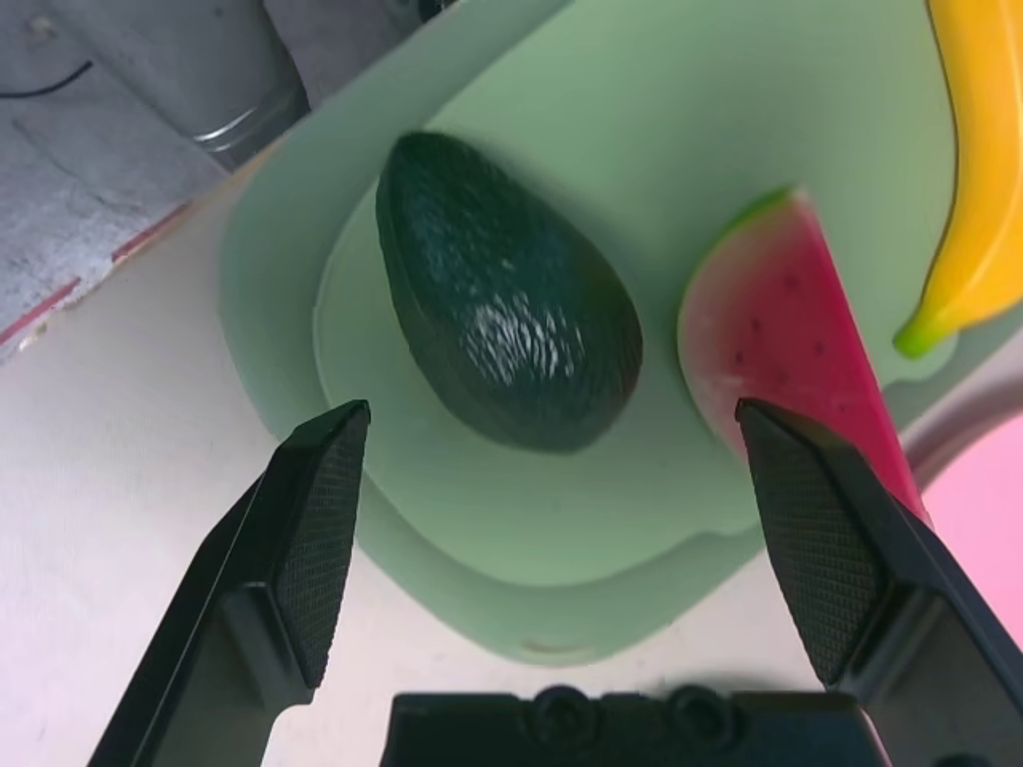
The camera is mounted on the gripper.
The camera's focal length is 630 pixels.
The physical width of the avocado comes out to 0.06 m.
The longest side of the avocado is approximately 0.09 m.
